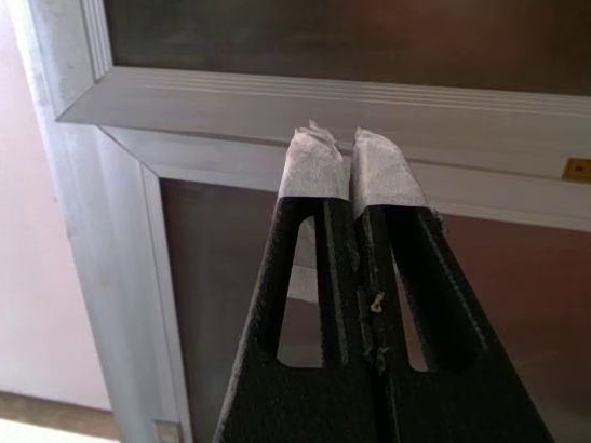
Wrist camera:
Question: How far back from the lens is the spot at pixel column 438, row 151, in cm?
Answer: That's 37cm.

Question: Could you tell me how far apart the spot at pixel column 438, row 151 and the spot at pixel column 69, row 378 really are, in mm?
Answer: I'd say 802mm.

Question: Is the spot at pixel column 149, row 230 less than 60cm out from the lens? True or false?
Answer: true

